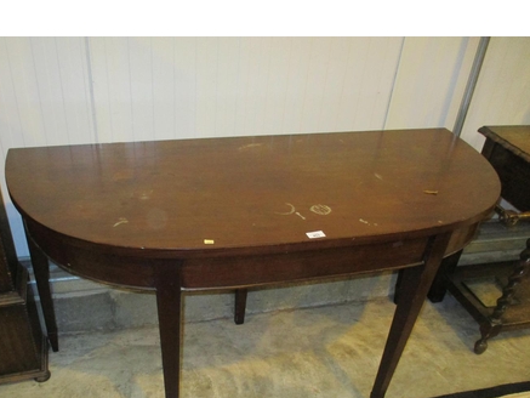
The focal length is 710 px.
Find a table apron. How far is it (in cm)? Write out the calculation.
Pixel: (239, 266)
Edge pixels: (50, 259), (468, 240)
Size in the image = sqrt((468 - 50)^2 + (259 - 240)^2) = 418 px
Actual size: about 121.1 cm
Distance from the camera = focal length * actual size / size in the image = 710 * 121.1 / 418 = 205.7 cm
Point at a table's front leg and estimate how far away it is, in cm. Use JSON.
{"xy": [171, 340], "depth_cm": 214.1}
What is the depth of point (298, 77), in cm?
271.9
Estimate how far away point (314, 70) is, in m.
2.720
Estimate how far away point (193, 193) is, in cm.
218.2
